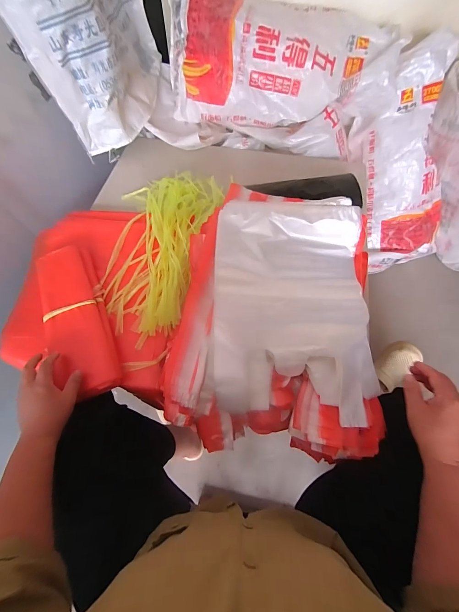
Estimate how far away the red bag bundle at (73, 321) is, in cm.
59.0
